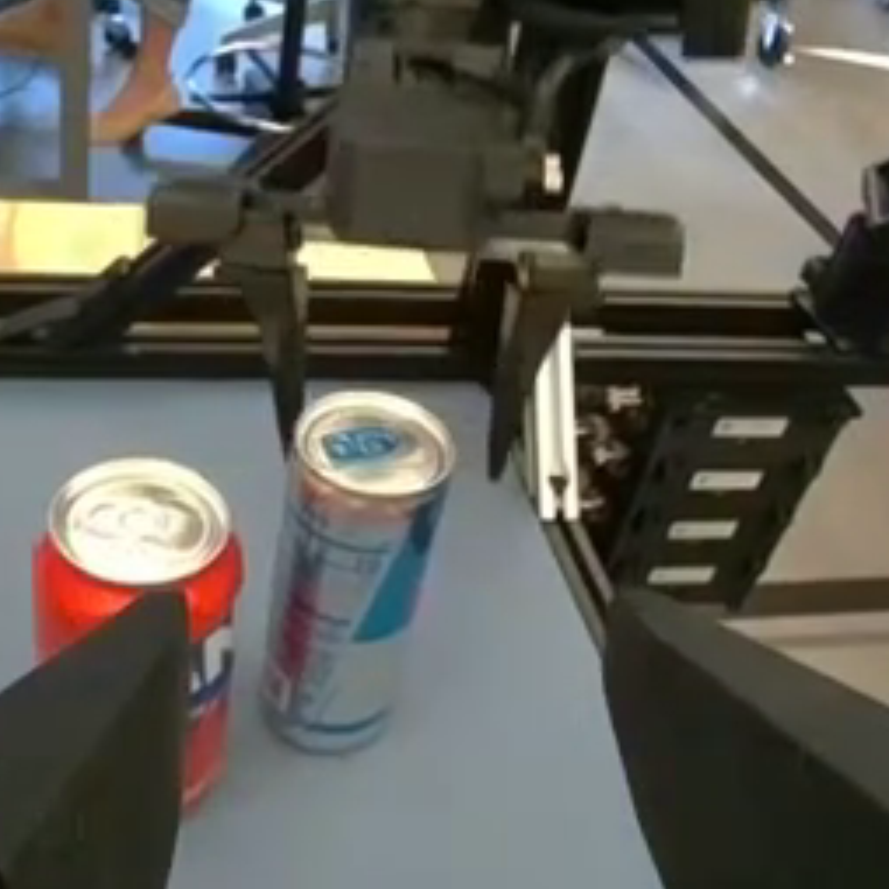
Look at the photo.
the slim blue-and-white can at pixel <362, 572> grip opening ... 5 cm
distance camera to the slim blue-and-white can at pixel <362, 572> ... 37 cm
